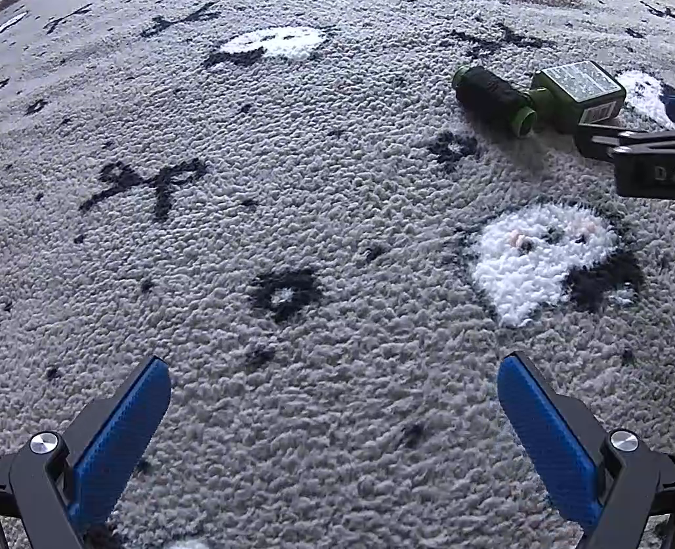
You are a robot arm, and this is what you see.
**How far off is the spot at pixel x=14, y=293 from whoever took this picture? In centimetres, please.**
Somewhere near 17.5 centimetres.

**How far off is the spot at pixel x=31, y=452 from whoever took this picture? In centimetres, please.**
Somewhere near 5.9 centimetres.

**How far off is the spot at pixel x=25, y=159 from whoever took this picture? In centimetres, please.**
Somewhere near 23.2 centimetres.

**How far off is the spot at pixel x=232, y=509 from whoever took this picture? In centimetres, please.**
Somewhere near 12.4 centimetres.

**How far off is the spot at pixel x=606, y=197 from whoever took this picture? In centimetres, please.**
Somewhere near 18.6 centimetres.

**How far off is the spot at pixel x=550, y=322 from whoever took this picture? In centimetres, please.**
Somewhere near 15.4 centimetres.

